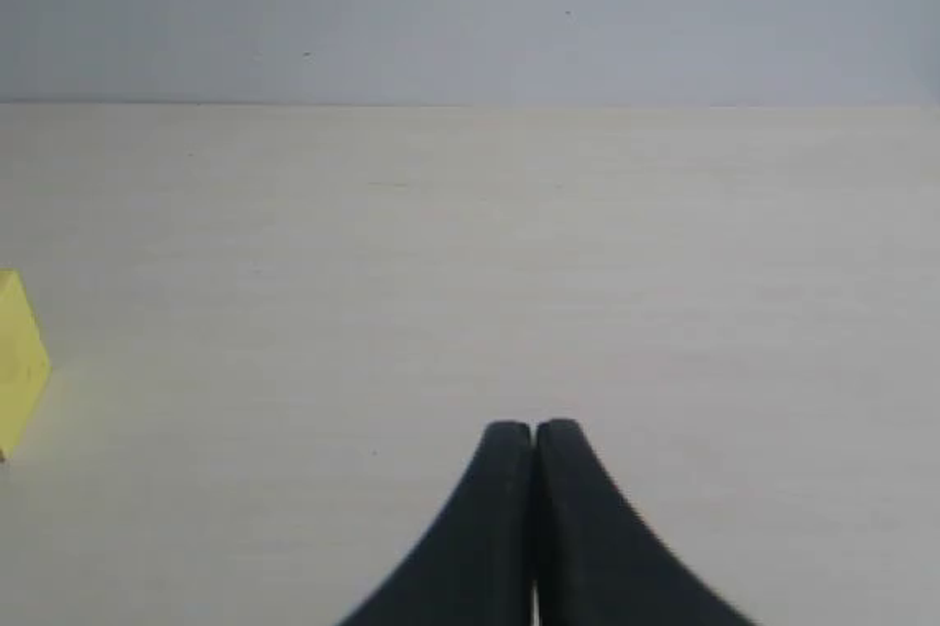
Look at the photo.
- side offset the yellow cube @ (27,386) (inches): 8.7 to the left
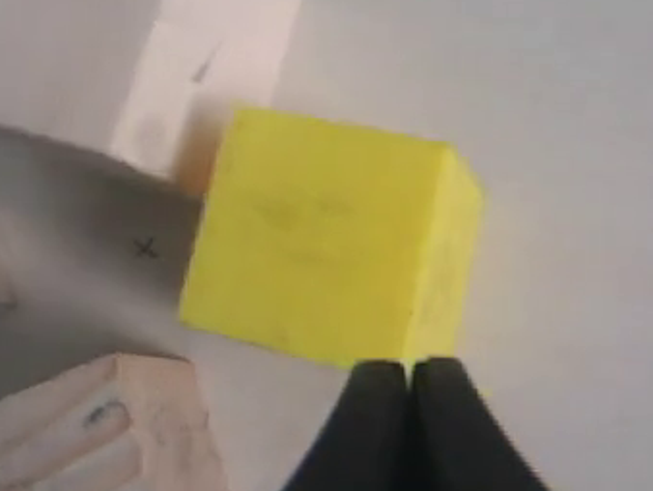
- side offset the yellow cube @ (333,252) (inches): 0.6 to the left
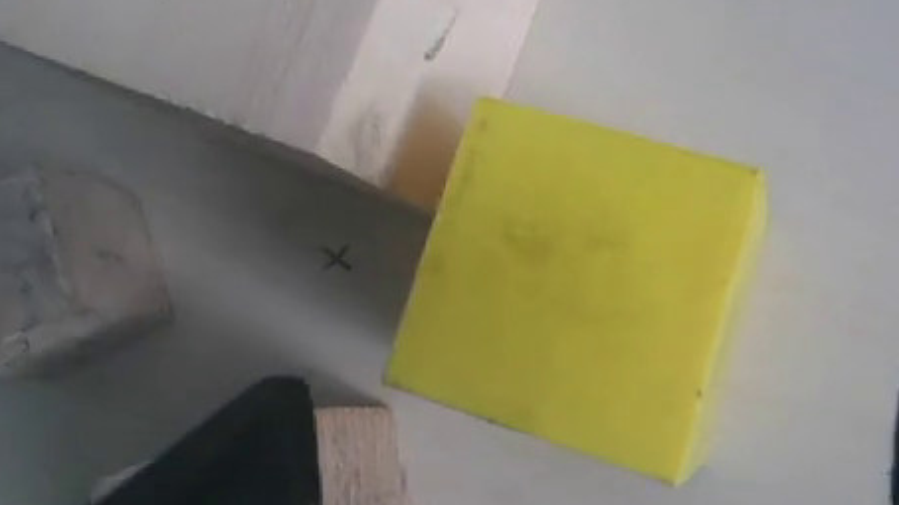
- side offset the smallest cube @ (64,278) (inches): 4.8 to the left
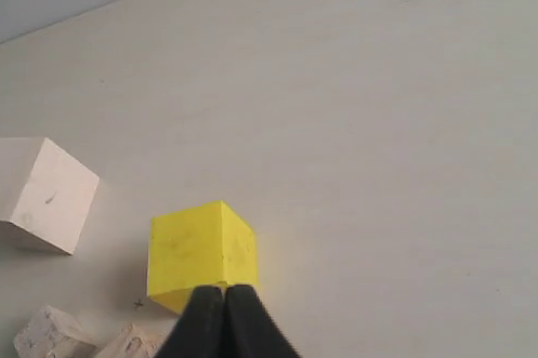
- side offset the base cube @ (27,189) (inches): 5.9 to the left
